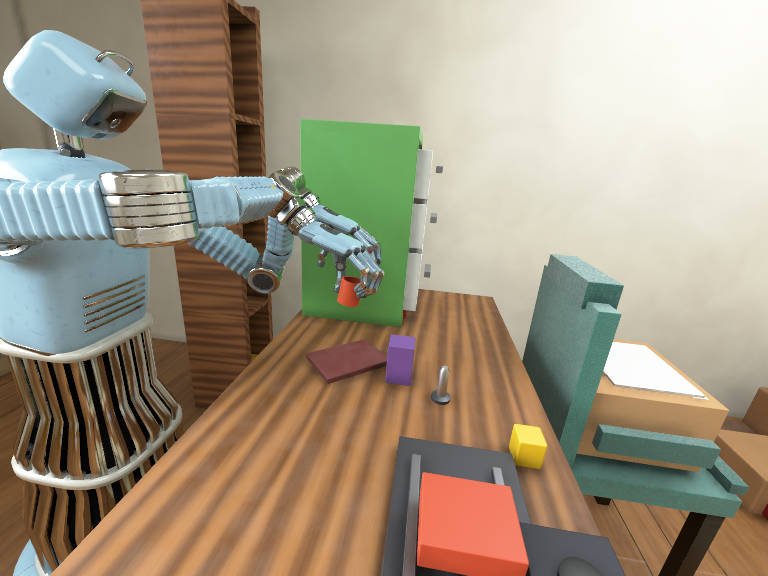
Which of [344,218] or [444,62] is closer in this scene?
[344,218]

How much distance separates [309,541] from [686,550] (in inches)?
43.83

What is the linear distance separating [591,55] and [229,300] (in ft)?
6.38

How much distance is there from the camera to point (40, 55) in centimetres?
52.3

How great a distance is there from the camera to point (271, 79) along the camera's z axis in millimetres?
1758

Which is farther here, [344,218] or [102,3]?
[102,3]

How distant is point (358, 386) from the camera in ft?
2.63

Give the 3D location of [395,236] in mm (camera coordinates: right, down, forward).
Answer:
(34, -151, 1020)

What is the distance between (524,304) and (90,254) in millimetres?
1878

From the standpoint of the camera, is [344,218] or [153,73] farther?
[153,73]

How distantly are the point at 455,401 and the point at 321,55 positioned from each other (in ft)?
5.67

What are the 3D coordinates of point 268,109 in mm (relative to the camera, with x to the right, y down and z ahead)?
(-601, -929, 1806)

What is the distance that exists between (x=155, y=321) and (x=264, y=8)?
1960 mm

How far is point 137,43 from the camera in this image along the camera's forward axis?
1.79 meters

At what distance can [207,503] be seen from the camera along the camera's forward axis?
1.674 feet

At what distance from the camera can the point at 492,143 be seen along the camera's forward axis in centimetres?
171.5

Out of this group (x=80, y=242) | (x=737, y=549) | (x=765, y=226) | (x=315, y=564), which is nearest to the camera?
(x=315, y=564)

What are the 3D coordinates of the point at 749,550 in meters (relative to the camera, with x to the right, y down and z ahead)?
(1.329, 0.955, 1.262)

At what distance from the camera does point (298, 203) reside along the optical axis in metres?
0.68

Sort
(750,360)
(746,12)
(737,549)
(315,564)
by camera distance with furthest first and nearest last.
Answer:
(750,360) → (746,12) → (737,549) → (315,564)

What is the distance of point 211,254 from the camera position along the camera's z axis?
0.93m

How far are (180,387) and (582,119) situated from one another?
2.47 meters

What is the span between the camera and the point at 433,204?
1.85 m
